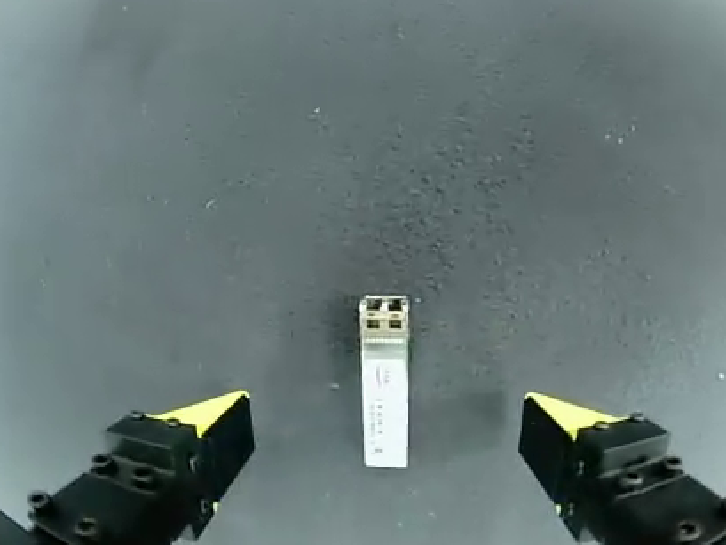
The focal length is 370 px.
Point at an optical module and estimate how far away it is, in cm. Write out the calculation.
Position in the image: (384, 384)
Opposite edges: (363, 381), (409, 381)
Size in pixels = 409 − 363 = 46 px
Real size ≈ 1.3 cm
Distance from the camera = focal length × real size / size in pixels = 370 × 1.3 / 46 = 10.5 cm
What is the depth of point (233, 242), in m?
0.113
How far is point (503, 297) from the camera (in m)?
0.109
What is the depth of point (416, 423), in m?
0.111
